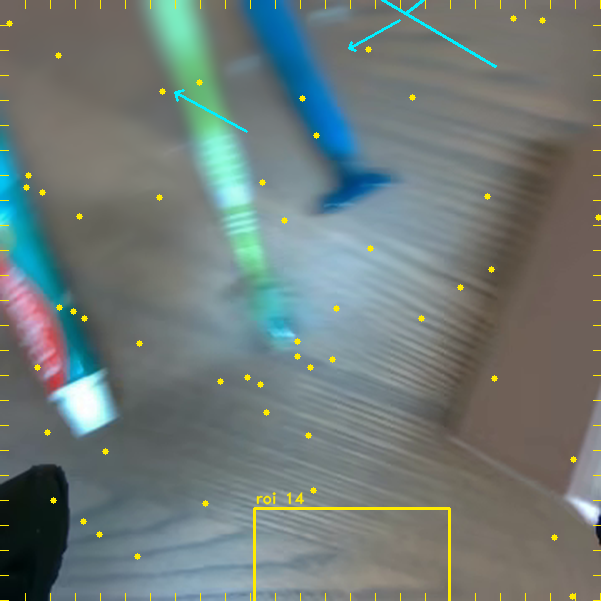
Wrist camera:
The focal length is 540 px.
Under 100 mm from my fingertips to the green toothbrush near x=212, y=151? Nope
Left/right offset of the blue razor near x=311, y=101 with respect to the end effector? Left 14 mm
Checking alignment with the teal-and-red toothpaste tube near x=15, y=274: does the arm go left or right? Left
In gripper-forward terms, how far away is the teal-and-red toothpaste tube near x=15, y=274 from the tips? 137 mm
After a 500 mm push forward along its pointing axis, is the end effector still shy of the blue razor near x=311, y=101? Nope
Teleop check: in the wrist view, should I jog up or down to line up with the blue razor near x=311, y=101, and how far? Up 43 mm
